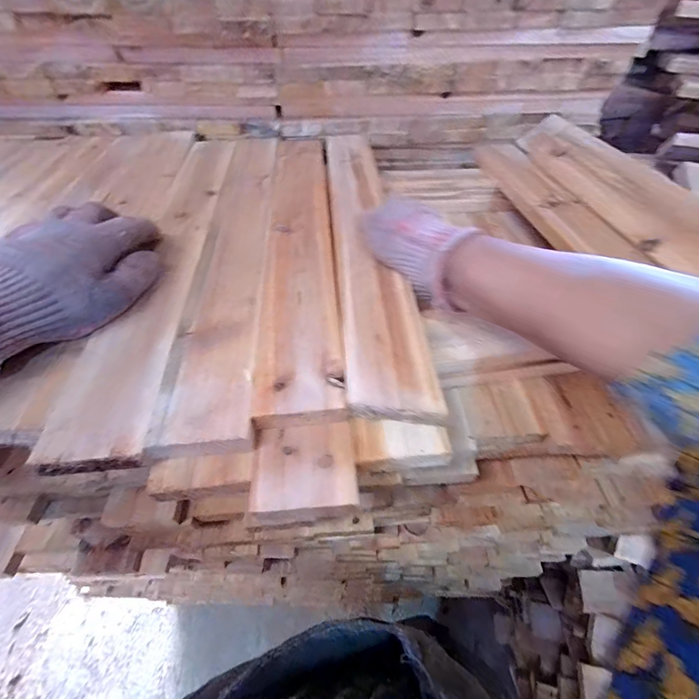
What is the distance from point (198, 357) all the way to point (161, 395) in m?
0.04

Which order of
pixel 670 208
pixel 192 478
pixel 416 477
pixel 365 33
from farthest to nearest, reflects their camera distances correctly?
pixel 365 33
pixel 670 208
pixel 416 477
pixel 192 478

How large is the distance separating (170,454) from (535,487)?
0.31 meters

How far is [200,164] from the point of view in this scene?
1.535ft

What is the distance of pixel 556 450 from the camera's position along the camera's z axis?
0.914ft

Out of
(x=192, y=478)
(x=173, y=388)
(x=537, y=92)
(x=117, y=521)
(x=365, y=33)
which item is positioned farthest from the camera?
(x=537, y=92)

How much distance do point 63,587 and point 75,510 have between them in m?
1.48

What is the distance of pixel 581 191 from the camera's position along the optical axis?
42.0cm

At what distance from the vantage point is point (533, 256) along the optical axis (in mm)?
216

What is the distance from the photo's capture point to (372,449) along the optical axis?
21.9 cm

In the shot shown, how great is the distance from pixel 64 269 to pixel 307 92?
0.44 metres

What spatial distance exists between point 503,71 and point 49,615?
2.04m

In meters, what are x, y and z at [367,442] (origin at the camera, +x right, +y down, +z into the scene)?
(0.012, 0.058, 0.222)

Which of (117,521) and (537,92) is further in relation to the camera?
(537,92)

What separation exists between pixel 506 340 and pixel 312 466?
0.19m

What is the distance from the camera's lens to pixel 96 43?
463 mm

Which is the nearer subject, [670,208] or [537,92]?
[670,208]

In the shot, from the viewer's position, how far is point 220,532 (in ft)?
1.18

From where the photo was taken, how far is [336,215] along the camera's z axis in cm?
37.9

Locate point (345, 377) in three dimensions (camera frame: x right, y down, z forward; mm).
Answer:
(-3, 19, 235)

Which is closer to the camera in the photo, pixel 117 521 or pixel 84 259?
pixel 84 259

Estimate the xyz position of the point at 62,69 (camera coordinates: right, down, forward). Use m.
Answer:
(-0.388, -0.378, 0.477)

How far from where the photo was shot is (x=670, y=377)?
165 mm
